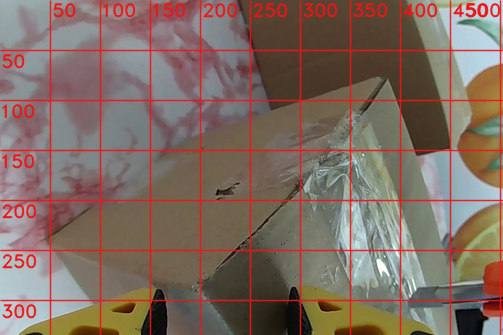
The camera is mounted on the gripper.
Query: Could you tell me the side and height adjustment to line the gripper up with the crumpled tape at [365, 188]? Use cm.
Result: Right 5.5 cm / up 0.7 cm.
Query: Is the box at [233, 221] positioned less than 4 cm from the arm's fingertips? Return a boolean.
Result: True
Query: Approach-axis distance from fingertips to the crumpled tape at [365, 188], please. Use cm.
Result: Approximately 3.3 cm.
